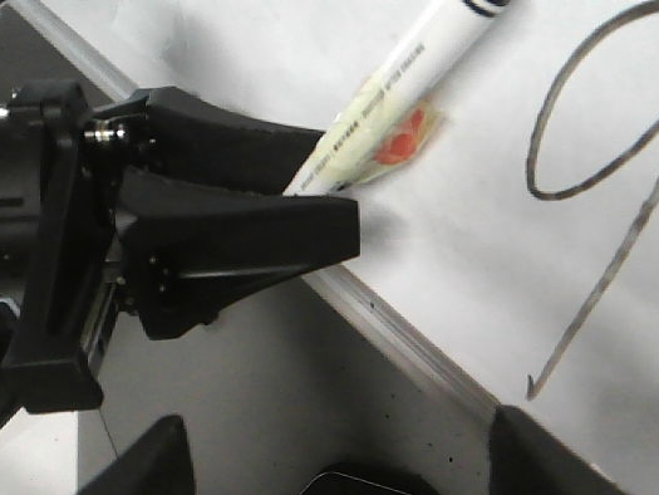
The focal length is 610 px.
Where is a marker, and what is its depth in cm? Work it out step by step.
Pixel: (446, 30)
Edge pixels: (373, 76), (410, 109)
Size in pixels = √((410 − 373)² + (109 − 76)²) = 50 px
Physical size ≈ 1.5 cm
Distance = focal length × physical size ÷ size in pixels = 610 × 1.5 ÷ 50 = 18.3 cm
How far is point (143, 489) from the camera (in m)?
0.09
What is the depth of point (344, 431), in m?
0.94
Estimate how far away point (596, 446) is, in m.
0.20
